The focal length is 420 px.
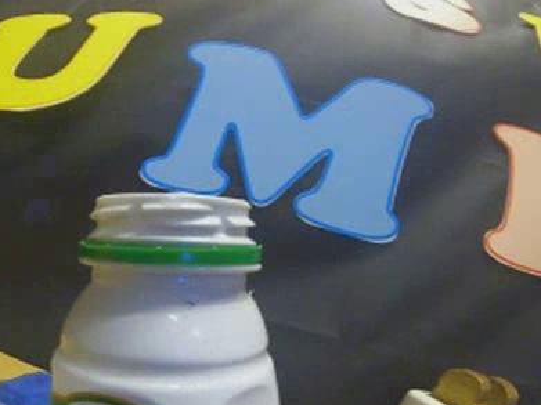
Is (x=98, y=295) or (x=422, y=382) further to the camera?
(x=422, y=382)

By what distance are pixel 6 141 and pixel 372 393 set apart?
670 mm

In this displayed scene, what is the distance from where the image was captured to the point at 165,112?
1.854 ft

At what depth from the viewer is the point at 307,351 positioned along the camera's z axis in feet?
1.666

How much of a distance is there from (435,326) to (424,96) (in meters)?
0.398

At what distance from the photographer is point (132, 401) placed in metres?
0.069

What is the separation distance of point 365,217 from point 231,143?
0.208 meters

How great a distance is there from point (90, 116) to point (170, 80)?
0.131 meters

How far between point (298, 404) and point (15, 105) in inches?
25.22

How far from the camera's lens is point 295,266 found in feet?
1.745

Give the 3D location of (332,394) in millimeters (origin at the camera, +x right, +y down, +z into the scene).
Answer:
(99, 273, 497)

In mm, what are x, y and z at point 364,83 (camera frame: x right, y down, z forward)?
(165, -220, 616)

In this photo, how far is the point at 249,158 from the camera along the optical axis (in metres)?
0.560

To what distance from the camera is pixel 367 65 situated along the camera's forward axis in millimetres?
629

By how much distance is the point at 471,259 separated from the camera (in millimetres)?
561

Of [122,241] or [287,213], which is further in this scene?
[287,213]

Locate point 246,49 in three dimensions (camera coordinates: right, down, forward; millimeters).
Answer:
(-11, -275, 608)

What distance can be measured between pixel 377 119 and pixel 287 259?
282 millimetres

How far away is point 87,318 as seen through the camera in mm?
80

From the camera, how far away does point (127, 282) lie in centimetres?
8.2
